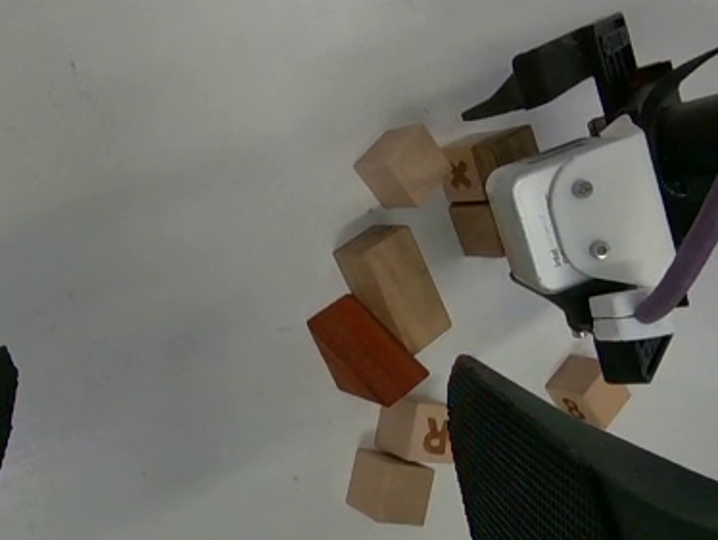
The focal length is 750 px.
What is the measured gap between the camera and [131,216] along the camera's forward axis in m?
0.33

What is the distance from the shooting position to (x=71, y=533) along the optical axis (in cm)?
31.7

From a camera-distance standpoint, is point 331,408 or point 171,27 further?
point 331,408

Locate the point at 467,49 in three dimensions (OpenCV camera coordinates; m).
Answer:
(0.059, -0.122, 0.427)

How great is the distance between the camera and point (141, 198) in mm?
328

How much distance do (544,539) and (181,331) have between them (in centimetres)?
26.3

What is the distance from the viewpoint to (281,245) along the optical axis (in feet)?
1.21

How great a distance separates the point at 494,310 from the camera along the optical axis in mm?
447

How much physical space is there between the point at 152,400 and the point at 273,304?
0.07 meters

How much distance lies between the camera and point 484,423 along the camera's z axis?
0.418ft

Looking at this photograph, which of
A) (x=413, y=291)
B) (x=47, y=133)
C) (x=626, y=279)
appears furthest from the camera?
(x=413, y=291)

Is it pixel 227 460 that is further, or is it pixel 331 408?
pixel 331 408

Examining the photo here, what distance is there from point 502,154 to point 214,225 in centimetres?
14.7

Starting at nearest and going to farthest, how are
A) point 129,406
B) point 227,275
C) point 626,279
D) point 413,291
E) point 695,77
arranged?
point 626,279
point 129,406
point 227,275
point 413,291
point 695,77

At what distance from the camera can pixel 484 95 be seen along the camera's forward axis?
435 millimetres

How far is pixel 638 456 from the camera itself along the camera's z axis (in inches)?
3.92

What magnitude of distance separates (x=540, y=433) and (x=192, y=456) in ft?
0.89

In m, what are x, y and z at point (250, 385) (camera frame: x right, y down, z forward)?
(-0.053, 0.056, 0.363)

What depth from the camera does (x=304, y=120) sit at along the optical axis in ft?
1.22

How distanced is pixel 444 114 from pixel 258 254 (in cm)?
13.5

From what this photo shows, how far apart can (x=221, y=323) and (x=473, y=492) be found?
0.24 m

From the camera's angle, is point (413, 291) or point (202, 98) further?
point (413, 291)

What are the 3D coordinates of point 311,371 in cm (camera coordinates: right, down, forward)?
(-2.4, 5.2, 38.2)
